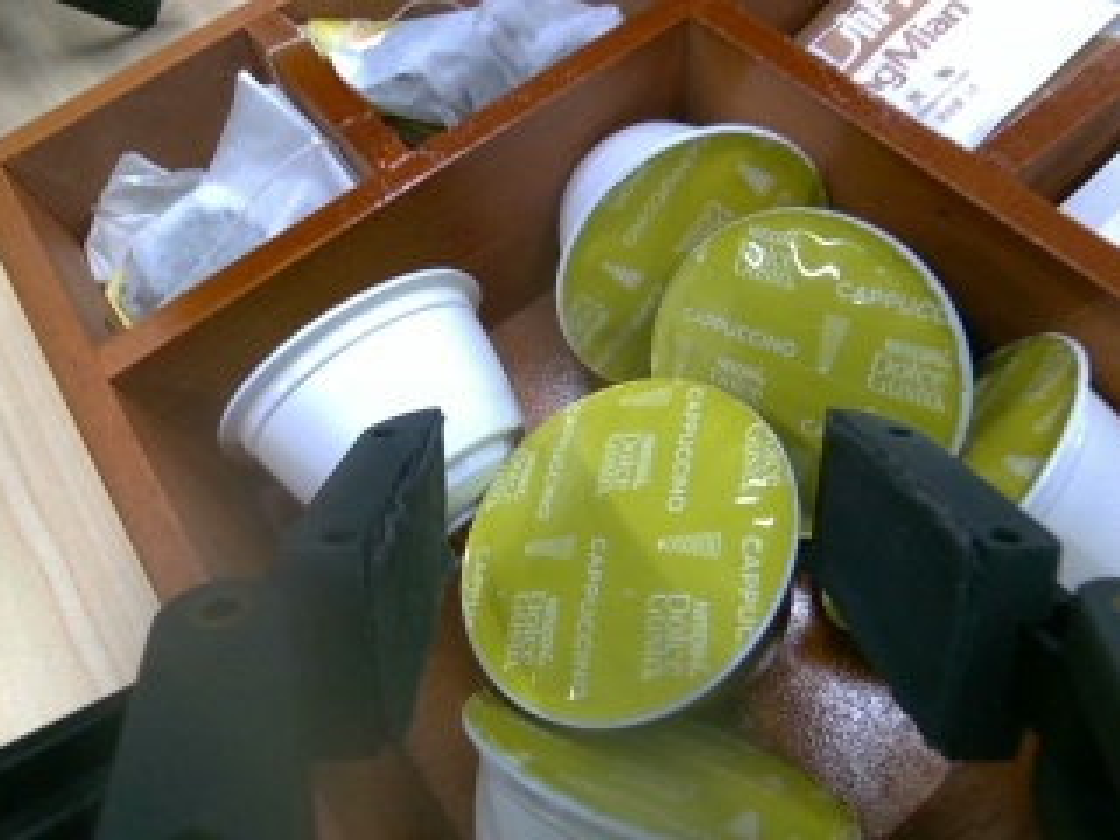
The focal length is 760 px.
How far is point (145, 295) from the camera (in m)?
0.147
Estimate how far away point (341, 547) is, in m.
0.069
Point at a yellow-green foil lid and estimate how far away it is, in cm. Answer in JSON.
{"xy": [631, 551], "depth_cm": 10.6}
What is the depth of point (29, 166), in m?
0.148
